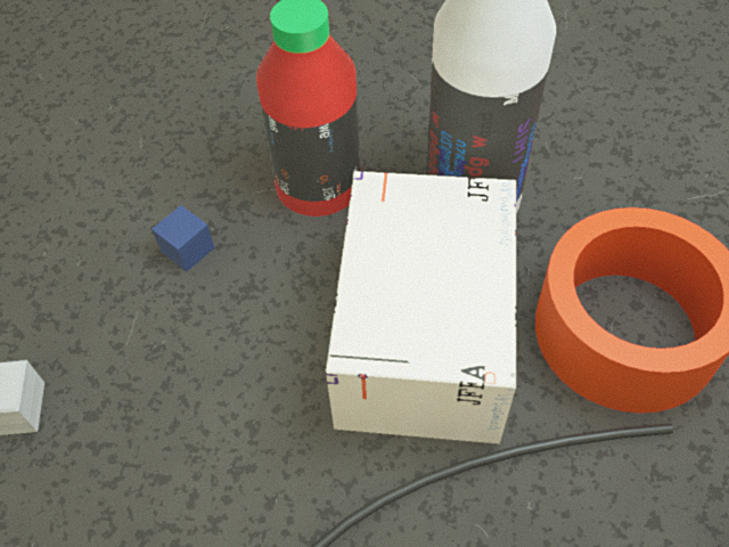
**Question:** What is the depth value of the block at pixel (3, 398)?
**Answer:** 16.5 inches.

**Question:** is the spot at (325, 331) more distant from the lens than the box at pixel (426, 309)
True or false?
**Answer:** True.

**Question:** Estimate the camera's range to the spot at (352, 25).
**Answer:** 24.4 inches.

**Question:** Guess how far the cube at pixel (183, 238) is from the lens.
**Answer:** 18.9 inches.

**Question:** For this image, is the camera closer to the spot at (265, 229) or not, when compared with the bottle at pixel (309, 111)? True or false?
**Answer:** False.

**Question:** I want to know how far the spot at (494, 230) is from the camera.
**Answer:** 16.6 inches.

